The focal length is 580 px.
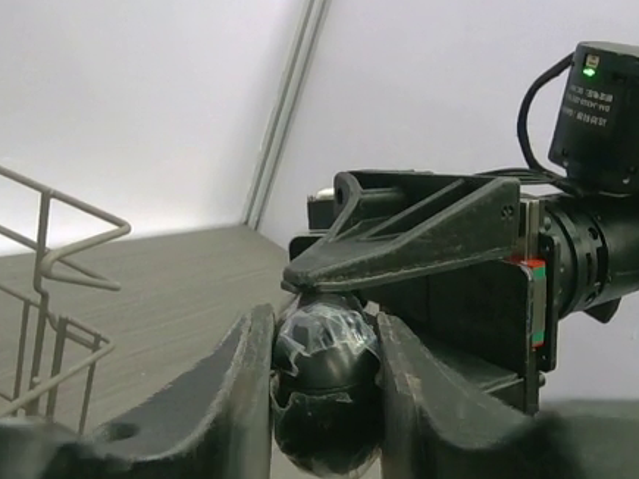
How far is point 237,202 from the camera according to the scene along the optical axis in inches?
41.60

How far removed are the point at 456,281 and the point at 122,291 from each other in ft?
1.928

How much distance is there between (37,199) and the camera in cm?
74.8

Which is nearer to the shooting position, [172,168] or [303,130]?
[172,168]

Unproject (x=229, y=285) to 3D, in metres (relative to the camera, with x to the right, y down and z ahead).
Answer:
(-0.126, 0.066, 0.822)

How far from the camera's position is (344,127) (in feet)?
3.157

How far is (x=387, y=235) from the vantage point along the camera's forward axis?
180 millimetres

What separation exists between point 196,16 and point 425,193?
0.687 metres

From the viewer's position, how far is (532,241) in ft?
0.626

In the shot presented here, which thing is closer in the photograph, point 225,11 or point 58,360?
point 58,360

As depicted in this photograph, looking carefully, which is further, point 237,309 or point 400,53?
point 400,53

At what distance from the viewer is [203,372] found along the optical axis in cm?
10.2

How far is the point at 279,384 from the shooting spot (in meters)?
0.119

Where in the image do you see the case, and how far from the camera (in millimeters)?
(328, 378), 116 millimeters

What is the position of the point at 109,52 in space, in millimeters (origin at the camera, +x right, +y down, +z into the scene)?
(-262, -234, 734)

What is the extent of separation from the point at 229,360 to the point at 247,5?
2.784ft

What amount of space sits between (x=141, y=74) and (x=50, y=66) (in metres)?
0.125

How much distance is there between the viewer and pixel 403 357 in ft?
0.354
